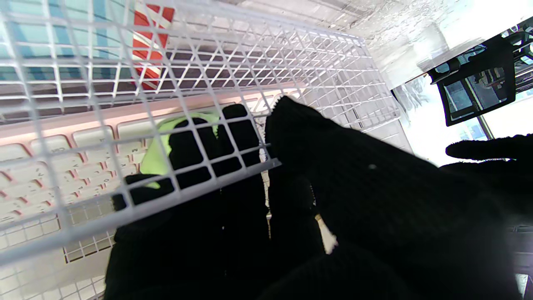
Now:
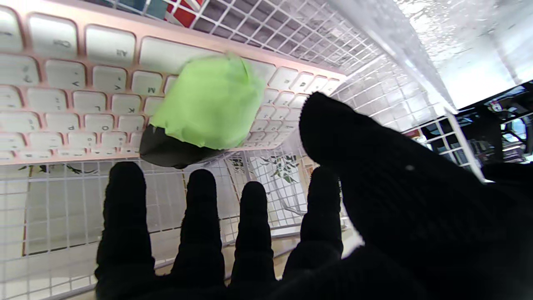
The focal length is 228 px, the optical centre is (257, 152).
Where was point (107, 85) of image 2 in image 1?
[99, 158]
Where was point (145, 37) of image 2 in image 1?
[119, 124]
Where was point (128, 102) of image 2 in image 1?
[119, 162]
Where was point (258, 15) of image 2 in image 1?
[216, 55]
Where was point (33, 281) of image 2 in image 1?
[80, 283]
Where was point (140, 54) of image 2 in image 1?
[118, 134]
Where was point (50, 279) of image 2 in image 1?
[93, 279]
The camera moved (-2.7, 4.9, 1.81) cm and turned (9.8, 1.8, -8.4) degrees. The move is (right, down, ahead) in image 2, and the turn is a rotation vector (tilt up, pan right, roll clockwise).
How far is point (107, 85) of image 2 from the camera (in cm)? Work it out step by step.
Match in image 1: (99, 158)
Lens distortion: small
Corrected for the turn = (99, 158) rotated by (-9.8, -1.8, 8.4) degrees = (84, 173)
Disparity in y = 173 − 85 = 88 px
Pixels from centre = 173 − 152 = 21 px
Depth = (focal length × move down − pixels from centre × move ahead) ÷ disparity = (228 × 4.9 − 21 × 1.81) ÷ 88 = (1117.2 − 38.01) ÷ 88 = 1079.19 ÷ 88 = 12.3 cm
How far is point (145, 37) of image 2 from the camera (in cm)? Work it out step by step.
Match in image 1: (119, 124)
Lens distortion: small
Corrected for the turn = (119, 124) rotated by (-9.8, -1.8, 8.4) degrees = (114, 142)
Disparity in y = 142 − 37 = 105 px
Pixels from centre = 142 − 152 = -10 px
Depth = (focal length × move down − pixels from centre × move ahead) ÷ disparity = (228 × 4.9 − (-10) × 1.81) ÷ 105 = (1117.2 − (-18.1)) ÷ 105 = 1135.3 ÷ 105 = 10.8 cm
